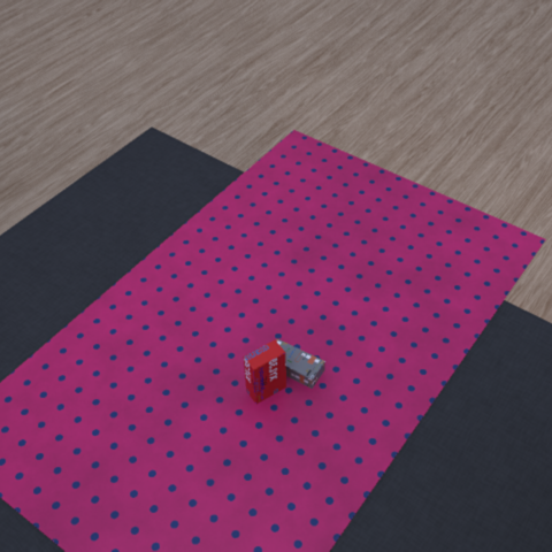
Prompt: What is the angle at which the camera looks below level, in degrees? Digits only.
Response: 48

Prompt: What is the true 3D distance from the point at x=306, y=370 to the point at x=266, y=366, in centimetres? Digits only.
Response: 7

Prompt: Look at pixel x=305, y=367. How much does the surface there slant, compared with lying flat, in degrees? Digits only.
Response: 1

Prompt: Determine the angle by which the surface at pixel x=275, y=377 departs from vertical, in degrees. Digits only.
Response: 0

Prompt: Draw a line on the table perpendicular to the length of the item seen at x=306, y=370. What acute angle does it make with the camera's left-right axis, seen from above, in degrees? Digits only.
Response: 58

